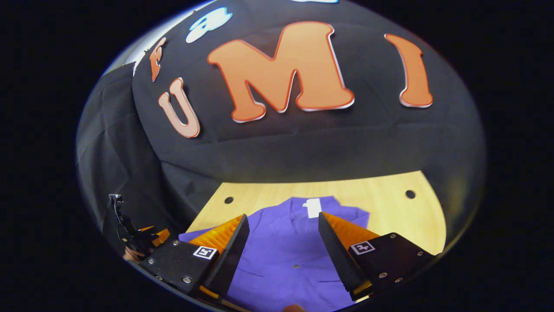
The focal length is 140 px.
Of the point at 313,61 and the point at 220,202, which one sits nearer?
the point at 313,61

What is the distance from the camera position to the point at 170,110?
0.448 metres

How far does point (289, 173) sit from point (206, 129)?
15.27 inches

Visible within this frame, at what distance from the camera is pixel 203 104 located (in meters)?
0.397

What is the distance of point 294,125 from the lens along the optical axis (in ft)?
1.294

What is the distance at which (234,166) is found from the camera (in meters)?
0.607

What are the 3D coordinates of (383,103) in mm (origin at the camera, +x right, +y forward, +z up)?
(291, 270, 175)

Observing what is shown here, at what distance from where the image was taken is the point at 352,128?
0.358 metres

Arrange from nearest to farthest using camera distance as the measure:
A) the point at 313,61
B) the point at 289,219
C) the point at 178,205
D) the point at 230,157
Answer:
the point at 313,61
the point at 289,219
the point at 230,157
the point at 178,205

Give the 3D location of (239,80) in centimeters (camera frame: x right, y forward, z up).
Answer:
(-10.4, 31.4, 24.5)

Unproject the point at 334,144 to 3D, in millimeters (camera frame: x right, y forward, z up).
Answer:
(181, 415, 57)

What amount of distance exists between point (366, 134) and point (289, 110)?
25.0cm

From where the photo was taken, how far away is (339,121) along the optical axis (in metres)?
0.353

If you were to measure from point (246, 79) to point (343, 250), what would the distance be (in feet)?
1.363

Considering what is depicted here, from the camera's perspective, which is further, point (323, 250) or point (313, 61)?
point (323, 250)

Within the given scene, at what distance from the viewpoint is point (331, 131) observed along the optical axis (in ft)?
1.256

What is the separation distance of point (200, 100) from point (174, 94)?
16.2 cm

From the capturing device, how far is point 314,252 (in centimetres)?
31.2

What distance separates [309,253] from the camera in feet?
1.038

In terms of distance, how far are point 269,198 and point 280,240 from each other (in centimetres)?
23.5

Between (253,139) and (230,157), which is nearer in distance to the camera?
(253,139)

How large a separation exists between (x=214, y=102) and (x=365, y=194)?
659 millimetres

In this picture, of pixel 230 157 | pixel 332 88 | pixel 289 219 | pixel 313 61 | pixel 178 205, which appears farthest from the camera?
pixel 178 205
